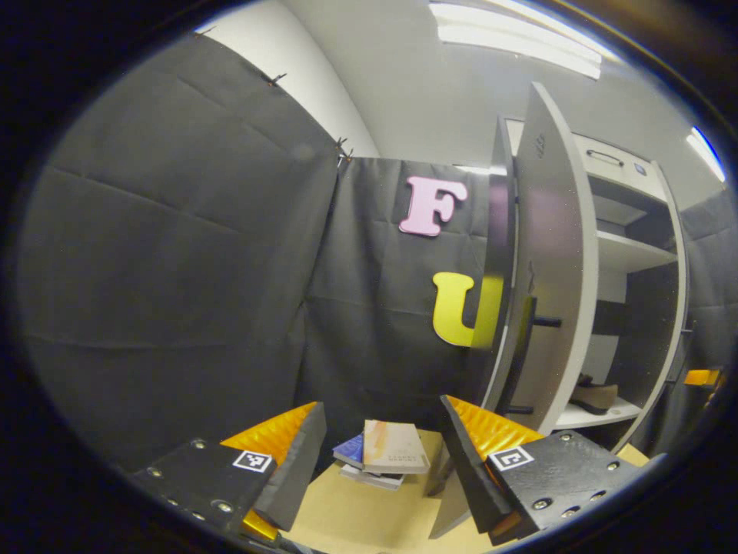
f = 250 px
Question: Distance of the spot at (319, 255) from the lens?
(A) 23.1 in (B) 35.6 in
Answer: A

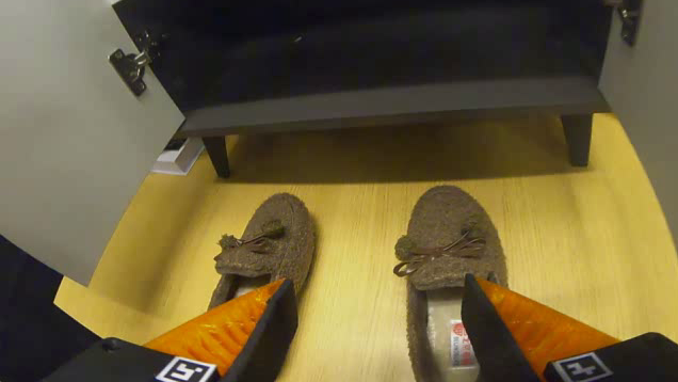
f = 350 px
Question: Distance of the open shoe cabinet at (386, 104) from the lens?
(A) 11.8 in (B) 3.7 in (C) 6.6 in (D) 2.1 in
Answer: A

